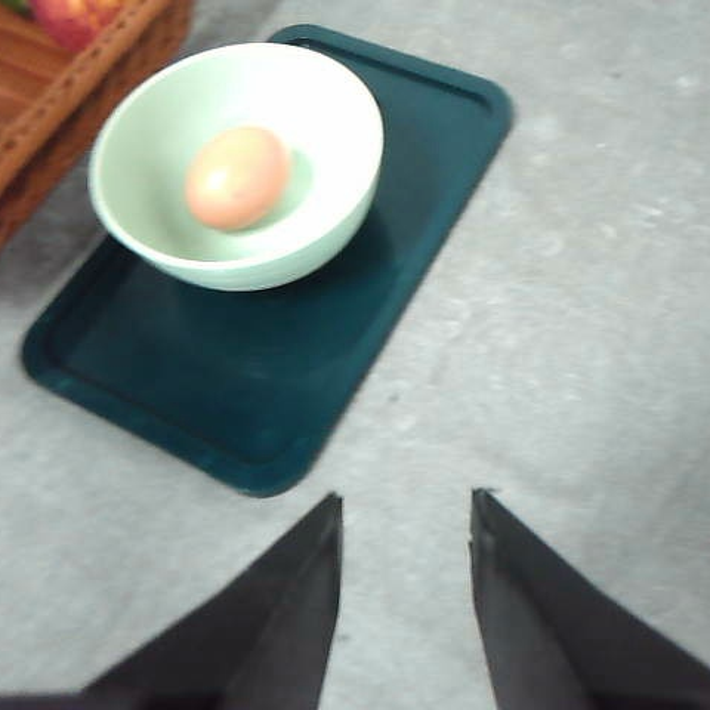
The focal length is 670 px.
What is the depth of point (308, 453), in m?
0.300
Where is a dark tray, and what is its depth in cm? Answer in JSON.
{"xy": [238, 383], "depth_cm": 32.2}
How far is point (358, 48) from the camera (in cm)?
41.0
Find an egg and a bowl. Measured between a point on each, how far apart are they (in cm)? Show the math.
Egg: pixel (238, 176), depth ~ 32.7 cm
Bowl: pixel (289, 89), depth ~ 34.0 cm
Gap across the image ~ 5.3 cm
Depth gap = 34.0 - 32.7 = 1.3 cm
Total distance = sqrt(gap across the image**2 + depth gap**2) = sqrt(5.3**2 + 1.3**2) = 5.5 cm
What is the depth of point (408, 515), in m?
0.295
